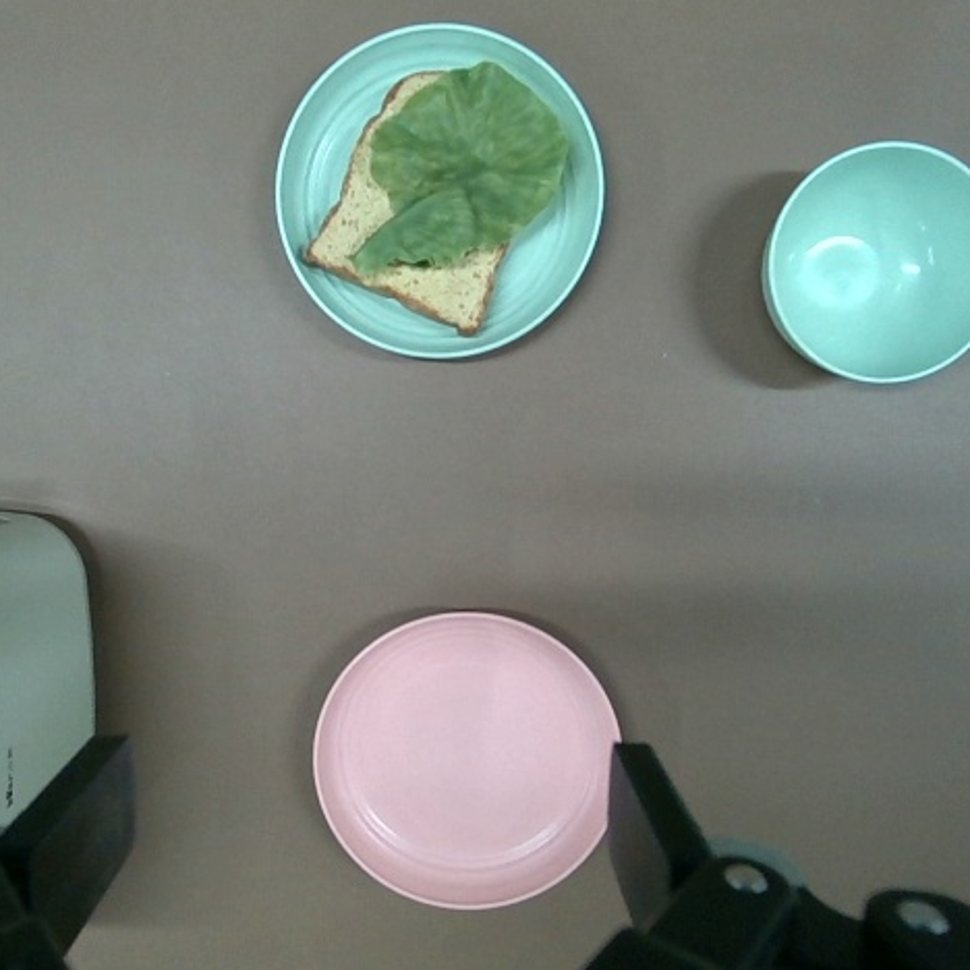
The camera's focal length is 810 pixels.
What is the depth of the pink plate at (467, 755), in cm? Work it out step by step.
True size ≈ 19.7 cm
Edge pixels: (440, 905), (487, 615)
Size in pixels = √((487 − 440)² + (905 − 615)²) = 294 px
Distance = focal length × true size ÷ size in pixels = 810 × 19.7 ÷ 294 = 54.3 cm
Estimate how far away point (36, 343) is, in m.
0.524
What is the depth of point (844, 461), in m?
0.514
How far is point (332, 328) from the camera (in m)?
0.517
